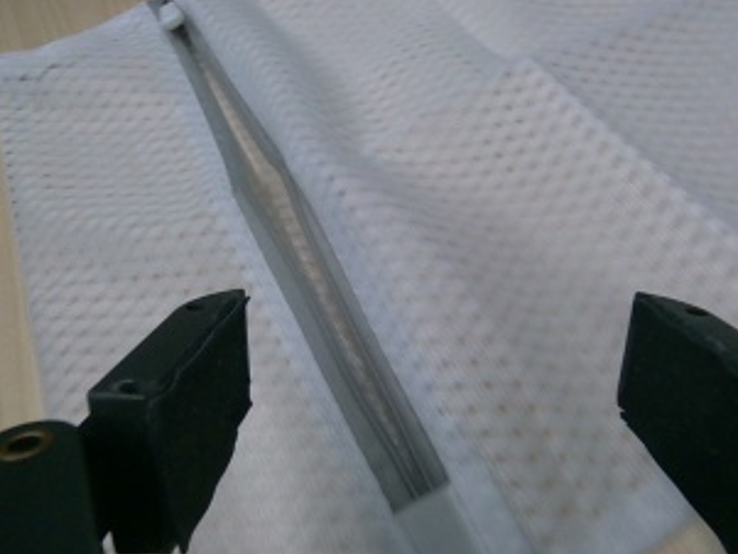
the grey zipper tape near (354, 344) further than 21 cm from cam no
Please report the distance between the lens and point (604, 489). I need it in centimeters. Measured from the camera, point (604, 489) is 12.7 cm away.
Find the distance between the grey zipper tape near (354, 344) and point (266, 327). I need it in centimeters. As the crow flies, the grey zipper tape near (354, 344) to point (266, 327) is 2.7 cm.
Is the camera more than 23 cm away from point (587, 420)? no
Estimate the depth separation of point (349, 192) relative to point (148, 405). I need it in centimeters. Point (349, 192) is more remote from the camera than point (148, 405) by 11.6 cm.
